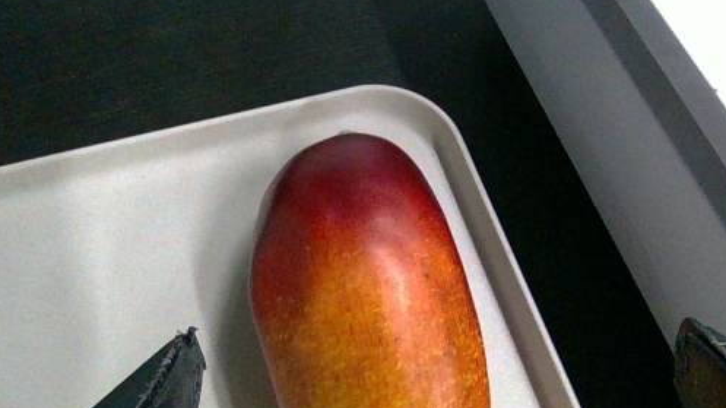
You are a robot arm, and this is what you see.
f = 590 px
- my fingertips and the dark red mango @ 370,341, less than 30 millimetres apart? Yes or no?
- no
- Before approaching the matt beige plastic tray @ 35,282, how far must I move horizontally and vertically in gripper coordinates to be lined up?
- left 127 millimetres / down 55 millimetres
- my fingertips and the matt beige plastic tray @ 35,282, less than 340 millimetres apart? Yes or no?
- yes
